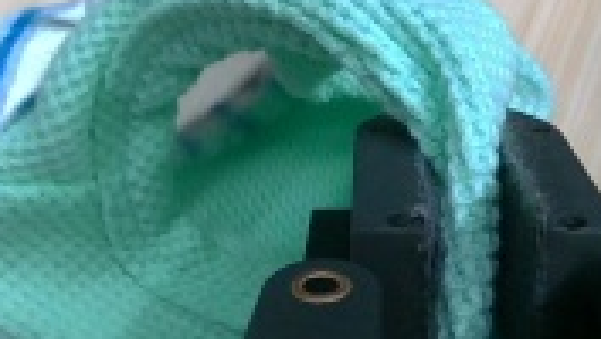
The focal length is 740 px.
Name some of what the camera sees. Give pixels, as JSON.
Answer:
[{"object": "mint-green knitted garment", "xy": [181, 211]}]

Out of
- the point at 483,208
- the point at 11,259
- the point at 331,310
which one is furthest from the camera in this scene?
the point at 11,259

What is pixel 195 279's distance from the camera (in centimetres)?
13.7

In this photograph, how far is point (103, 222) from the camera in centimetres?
13.2

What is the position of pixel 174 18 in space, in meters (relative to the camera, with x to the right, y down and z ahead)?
(-0.018, -0.022, 0.107)

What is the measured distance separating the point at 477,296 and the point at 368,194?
0.061 ft

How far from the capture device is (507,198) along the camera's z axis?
87 millimetres

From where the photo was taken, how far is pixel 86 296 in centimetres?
13.1

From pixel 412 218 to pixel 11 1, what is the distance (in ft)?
0.541

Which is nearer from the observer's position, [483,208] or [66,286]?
[483,208]

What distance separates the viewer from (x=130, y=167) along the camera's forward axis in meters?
0.129

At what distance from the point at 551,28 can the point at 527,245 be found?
0.537 feet

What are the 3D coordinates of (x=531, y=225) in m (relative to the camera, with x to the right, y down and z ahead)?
(0.025, 0.006, 0.077)

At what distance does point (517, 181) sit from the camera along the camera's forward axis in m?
0.084

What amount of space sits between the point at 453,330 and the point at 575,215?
0.070ft

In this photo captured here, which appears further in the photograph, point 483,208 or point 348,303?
point 483,208

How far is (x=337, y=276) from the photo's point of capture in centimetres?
7.3

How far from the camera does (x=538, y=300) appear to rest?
0.245ft
